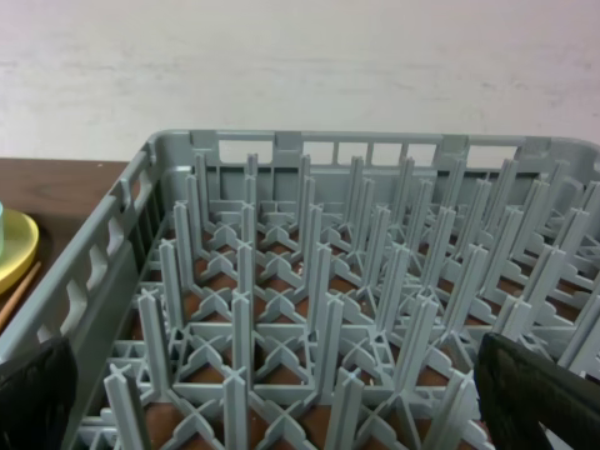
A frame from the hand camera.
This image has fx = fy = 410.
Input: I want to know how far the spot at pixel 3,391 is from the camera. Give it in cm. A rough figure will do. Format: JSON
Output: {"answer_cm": 7}
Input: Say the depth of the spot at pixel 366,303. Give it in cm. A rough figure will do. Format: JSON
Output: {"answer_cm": 35}
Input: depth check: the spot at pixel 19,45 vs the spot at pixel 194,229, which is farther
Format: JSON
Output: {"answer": "spot at pixel 19,45"}
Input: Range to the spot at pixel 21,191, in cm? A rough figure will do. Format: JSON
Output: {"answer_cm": 50}
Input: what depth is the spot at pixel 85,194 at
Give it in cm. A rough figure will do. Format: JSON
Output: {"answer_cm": 51}
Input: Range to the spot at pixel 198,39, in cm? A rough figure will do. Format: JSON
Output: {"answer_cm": 53}
